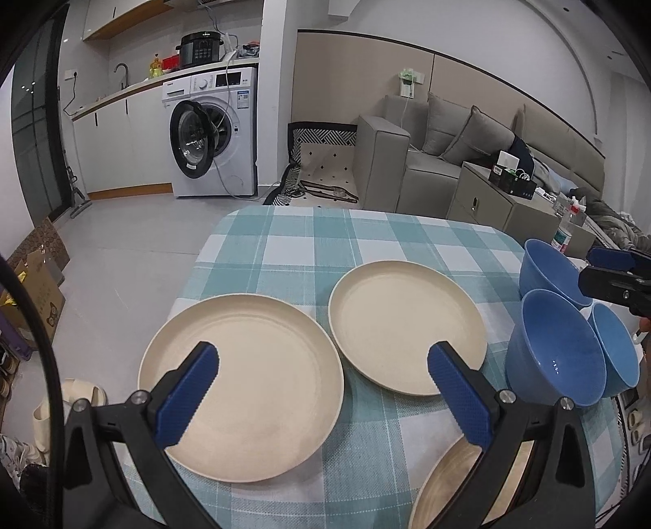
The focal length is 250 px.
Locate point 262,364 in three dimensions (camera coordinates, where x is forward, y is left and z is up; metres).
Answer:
(0.230, 0.060, -0.093)

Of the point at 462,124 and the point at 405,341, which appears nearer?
the point at 405,341

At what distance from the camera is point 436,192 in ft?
4.035

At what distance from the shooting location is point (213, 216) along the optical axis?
134.4 cm

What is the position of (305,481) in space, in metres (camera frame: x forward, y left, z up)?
(0.151, 0.015, -0.173)

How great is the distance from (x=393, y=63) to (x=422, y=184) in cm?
108.2

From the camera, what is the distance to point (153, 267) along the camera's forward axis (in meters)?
0.979

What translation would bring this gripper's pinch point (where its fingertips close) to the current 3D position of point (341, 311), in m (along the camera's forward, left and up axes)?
(0.155, -0.021, -0.013)

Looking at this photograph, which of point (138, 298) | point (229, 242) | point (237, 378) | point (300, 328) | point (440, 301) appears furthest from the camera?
point (138, 298)

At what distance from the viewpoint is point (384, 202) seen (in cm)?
132.2

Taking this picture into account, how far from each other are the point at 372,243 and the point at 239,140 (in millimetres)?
1260

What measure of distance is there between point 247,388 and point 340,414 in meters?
0.090

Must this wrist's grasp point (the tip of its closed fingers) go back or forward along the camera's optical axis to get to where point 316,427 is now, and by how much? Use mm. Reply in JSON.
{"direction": "forward", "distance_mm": 51}

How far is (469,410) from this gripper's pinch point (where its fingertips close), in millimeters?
83

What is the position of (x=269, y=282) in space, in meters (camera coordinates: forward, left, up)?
(0.327, 0.072, -0.016)

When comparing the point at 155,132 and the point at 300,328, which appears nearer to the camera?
the point at 300,328

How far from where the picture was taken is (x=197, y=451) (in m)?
0.154

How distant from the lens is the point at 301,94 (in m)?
1.538

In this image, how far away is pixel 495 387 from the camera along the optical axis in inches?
8.63

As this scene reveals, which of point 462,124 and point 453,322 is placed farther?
point 462,124

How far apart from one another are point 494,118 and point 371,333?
232.6 centimetres

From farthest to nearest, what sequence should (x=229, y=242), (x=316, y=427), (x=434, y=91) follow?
(x=434, y=91) > (x=229, y=242) > (x=316, y=427)

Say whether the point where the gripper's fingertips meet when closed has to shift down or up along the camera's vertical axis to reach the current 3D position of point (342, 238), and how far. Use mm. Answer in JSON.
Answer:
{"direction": "up", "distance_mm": 90}

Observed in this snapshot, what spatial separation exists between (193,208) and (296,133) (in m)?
0.959

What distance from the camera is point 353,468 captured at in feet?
0.532

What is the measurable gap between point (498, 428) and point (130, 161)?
222.1 centimetres

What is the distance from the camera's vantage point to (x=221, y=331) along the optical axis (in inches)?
9.81
